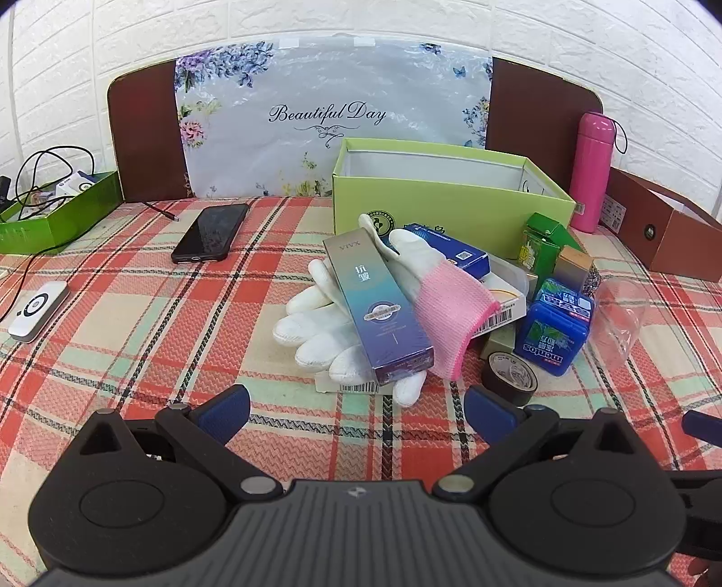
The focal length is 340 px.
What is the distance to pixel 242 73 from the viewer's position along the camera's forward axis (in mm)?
385

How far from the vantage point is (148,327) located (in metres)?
0.272

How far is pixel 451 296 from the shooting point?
0.704ft

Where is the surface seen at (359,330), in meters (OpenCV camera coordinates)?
(0.002, 0.016, 0.211)

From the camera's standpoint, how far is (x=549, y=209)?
31.8 cm

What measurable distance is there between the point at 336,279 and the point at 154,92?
47.7 centimetres

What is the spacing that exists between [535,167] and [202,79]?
50.8 cm

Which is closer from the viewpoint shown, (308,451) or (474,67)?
(308,451)

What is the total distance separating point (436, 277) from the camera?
22.5cm

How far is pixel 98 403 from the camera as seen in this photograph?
0.202 m

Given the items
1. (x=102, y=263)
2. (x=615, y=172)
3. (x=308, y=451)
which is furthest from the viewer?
(x=615, y=172)

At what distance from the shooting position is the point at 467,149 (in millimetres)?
423

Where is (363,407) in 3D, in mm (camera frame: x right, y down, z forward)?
(6, 70, 222)

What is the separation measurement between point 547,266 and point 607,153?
29.6 cm

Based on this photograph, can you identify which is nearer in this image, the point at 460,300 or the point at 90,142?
the point at 460,300

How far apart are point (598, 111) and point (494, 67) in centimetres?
19.7

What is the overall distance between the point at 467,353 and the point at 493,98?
383mm

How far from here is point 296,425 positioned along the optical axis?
209mm

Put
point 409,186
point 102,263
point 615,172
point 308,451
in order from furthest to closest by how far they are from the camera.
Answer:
point 615,172
point 102,263
point 409,186
point 308,451

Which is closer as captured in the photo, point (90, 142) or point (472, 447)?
point (472, 447)

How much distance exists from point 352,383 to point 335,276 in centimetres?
8.8

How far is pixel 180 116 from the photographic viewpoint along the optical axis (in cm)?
42.0

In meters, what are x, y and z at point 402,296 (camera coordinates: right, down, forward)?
(0.031, -0.006, 0.225)
